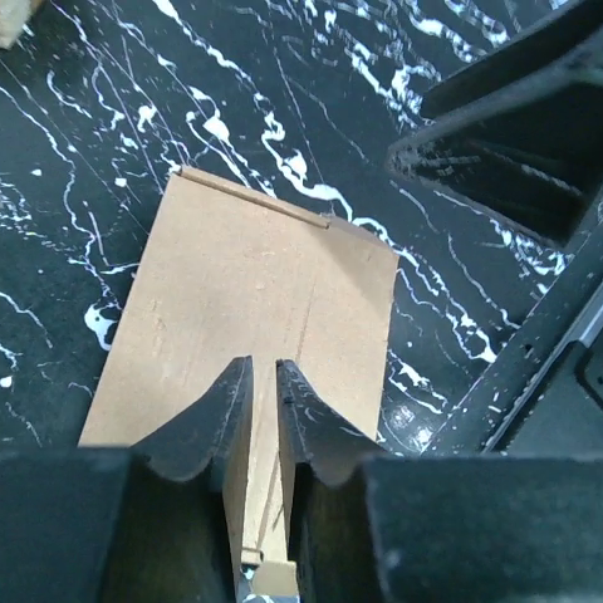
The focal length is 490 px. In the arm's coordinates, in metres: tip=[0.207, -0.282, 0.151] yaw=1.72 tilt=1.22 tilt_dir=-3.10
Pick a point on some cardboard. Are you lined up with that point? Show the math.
Cardboard: pixel (246, 275)
Spot straight below the gripper: (191, 418)
Error right in the image ≈ 0.016 m
Error up in the image ≈ 0.068 m
Image right, in the arm's axes = (cos(yaw), sin(yaw)) = (cos(1.72), sin(1.72)) = (-0.149, 0.989)
Image up, in the arm's axes = (-sin(yaw), cos(yaw)) = (-0.989, -0.149)
Move = error right × image right + error up × image up = 0.016 × (-0.149, 0.989) + 0.068 × (-0.989, -0.149) = (-0.070, 0.006) m
Target = tip + move = (0.207, -0.282) + (-0.070, 0.006) = (0.137, -0.276) m
Distance to move = √((-0.070)² + 0.006²) = 0.070 m
Lined up (within 0.02 m)? 0.070 ≥ 0.02, so no
